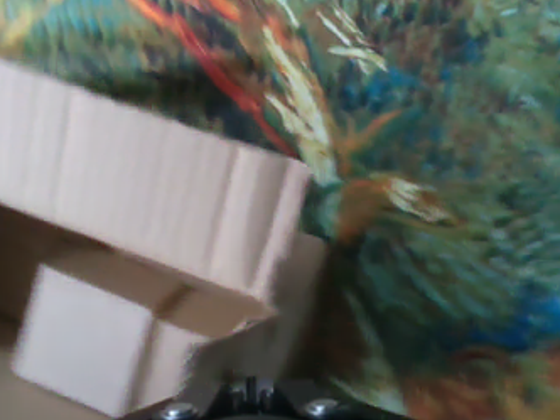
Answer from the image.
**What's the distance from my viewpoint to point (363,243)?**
41.0 centimetres

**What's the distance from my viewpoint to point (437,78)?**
39.4 centimetres

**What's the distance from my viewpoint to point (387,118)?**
40.1 centimetres

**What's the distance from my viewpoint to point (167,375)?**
36.7 centimetres

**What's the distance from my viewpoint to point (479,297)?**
40.1 centimetres

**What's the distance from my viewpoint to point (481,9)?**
38.7 centimetres

